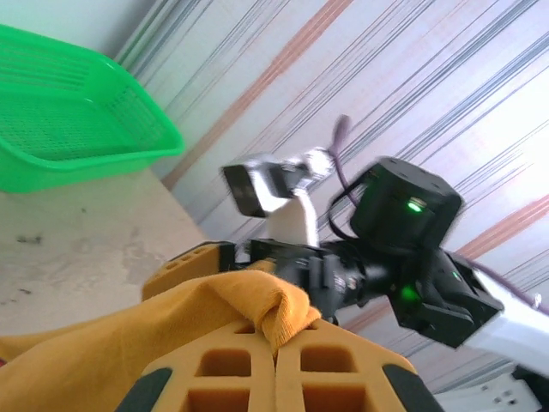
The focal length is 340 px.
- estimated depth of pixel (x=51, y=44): 559 mm
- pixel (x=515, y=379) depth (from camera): 396 mm
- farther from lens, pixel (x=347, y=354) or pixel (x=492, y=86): pixel (x=492, y=86)
